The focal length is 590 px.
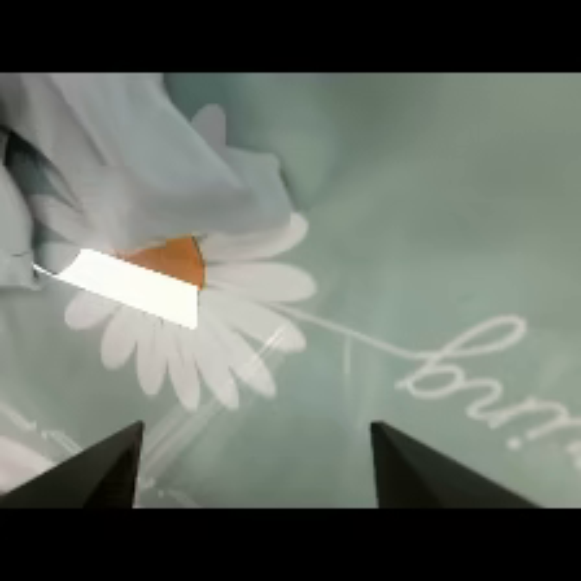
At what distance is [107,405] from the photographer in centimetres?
29.0

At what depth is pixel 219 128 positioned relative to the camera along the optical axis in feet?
0.625

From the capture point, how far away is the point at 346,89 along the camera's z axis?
0.167 meters

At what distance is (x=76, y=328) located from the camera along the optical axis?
0.271 m

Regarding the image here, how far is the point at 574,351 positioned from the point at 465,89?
81 mm

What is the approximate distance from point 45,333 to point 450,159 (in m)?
0.201

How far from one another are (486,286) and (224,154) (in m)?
0.092

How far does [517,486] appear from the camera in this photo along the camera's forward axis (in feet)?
0.671

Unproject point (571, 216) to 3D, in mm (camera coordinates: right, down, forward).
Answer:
(84, -28, 157)

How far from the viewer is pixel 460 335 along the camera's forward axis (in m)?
0.187

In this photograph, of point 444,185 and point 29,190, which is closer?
point 444,185

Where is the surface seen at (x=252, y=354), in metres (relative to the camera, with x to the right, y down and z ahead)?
(0.000, 0.012, 0.230)

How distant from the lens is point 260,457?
0.848 feet

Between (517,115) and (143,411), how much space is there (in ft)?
0.649

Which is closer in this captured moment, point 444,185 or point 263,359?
point 444,185

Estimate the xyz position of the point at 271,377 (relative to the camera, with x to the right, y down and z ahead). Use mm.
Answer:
(7, 21, 232)

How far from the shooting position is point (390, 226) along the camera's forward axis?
0.180 m

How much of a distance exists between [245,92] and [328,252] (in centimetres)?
5.6

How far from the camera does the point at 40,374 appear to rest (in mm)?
301

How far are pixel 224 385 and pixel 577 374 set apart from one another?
129 mm
